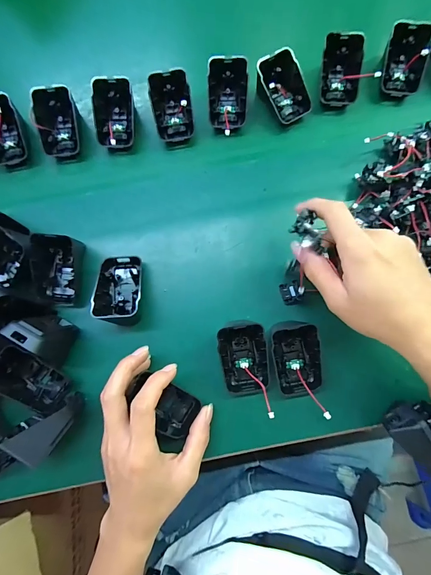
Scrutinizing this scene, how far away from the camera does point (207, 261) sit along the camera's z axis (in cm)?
32.8

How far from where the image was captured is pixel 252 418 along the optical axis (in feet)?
1.028

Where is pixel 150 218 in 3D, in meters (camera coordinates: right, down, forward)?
(-0.071, -0.075, 0.334)

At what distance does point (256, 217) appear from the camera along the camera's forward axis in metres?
0.333

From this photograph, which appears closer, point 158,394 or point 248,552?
point 158,394

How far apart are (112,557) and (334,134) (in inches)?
18.75

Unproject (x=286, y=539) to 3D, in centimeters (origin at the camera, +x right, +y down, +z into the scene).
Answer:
(7.9, 28.1, 34.3)

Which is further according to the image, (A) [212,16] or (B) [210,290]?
(A) [212,16]

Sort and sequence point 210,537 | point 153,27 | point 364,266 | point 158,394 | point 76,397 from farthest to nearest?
point 153,27
point 210,537
point 76,397
point 158,394
point 364,266

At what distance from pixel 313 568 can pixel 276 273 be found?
291 mm

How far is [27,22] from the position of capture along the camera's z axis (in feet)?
1.718

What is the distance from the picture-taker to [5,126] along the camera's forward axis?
34.9 centimetres

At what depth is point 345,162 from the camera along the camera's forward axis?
1.131 ft

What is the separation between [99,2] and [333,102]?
1.729ft

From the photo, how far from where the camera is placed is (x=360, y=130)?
0.356m

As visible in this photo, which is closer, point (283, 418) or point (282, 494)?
point (283, 418)

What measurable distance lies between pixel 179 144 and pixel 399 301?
282mm

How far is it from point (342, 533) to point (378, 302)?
28.9 cm

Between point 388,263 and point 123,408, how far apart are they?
23.7 cm

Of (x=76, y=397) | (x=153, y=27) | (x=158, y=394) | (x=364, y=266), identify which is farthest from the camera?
(x=153, y=27)

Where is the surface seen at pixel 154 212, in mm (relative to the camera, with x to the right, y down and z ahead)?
(-66, -82, 335)

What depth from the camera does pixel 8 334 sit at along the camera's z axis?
0.254 meters

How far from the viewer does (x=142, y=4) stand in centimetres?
62.1
